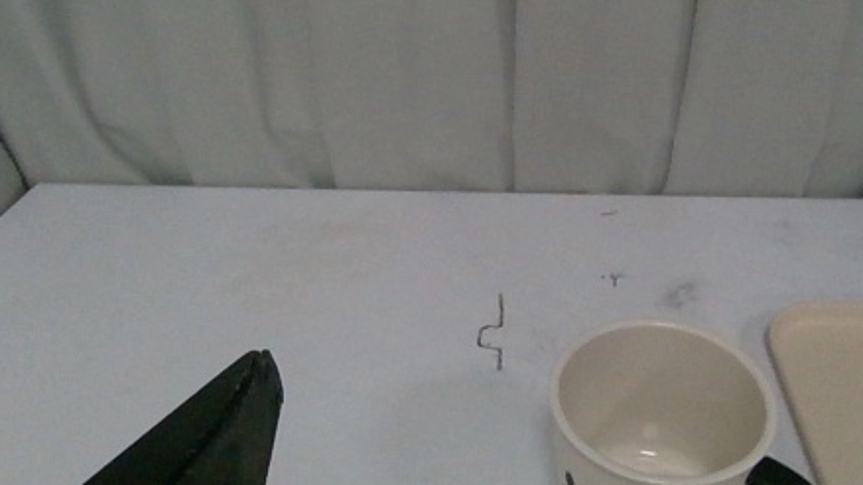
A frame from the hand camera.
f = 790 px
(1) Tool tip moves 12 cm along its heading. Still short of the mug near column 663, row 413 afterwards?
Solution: Yes.
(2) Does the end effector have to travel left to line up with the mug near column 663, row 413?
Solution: No.
